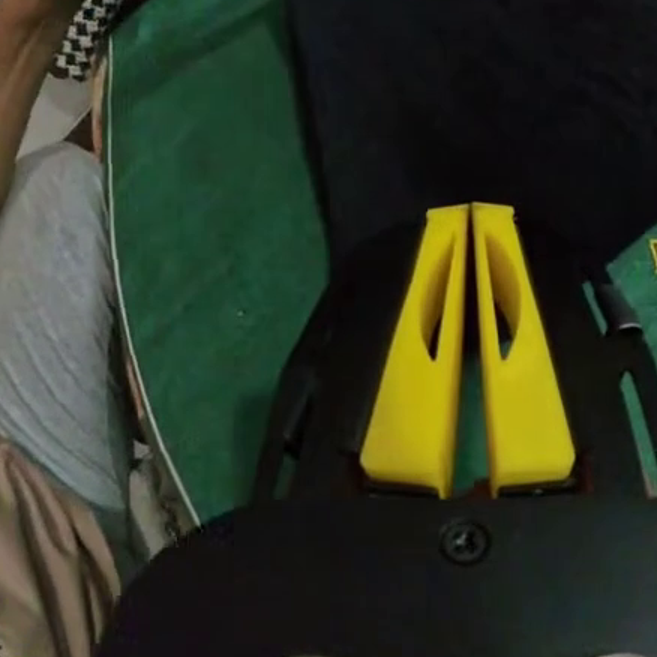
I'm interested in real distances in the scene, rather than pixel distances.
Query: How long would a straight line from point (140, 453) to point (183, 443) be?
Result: 45 mm
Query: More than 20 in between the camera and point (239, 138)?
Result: No
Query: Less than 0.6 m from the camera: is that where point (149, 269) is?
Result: Yes
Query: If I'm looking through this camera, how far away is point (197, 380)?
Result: 257 mm
